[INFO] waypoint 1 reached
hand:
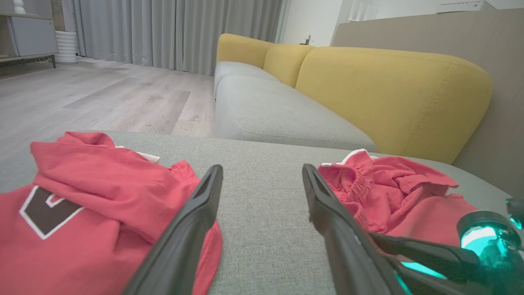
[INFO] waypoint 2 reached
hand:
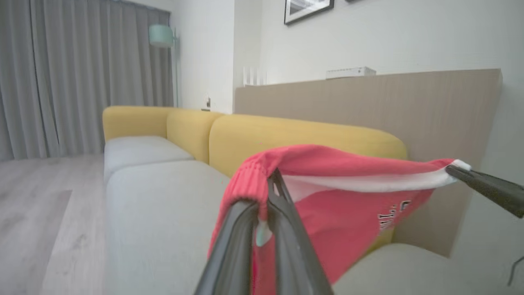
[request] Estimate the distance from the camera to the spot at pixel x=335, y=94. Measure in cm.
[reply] About 96.2 cm.
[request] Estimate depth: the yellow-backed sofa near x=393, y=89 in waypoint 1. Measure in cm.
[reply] About 74.3 cm.
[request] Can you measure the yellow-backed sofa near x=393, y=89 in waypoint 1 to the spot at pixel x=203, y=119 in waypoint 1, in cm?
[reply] About 121.2 cm.
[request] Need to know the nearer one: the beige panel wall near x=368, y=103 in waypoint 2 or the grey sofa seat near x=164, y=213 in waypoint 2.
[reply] The grey sofa seat.
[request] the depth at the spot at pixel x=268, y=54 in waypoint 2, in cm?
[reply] About 169.9 cm.
